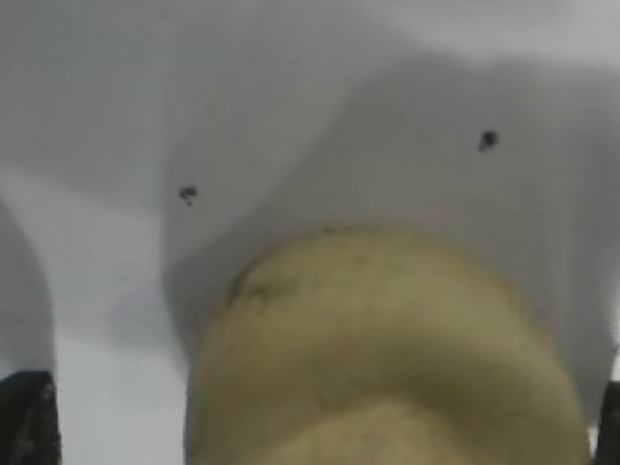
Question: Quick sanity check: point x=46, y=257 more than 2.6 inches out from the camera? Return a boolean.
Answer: true

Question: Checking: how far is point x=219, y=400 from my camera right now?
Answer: Approximately 9.8 centimetres.

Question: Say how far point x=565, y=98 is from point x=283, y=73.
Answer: Approximately 4.1 centimetres.

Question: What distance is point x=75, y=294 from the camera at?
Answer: Estimated at 12.4 centimetres.

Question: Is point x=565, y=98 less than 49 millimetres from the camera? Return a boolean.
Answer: false

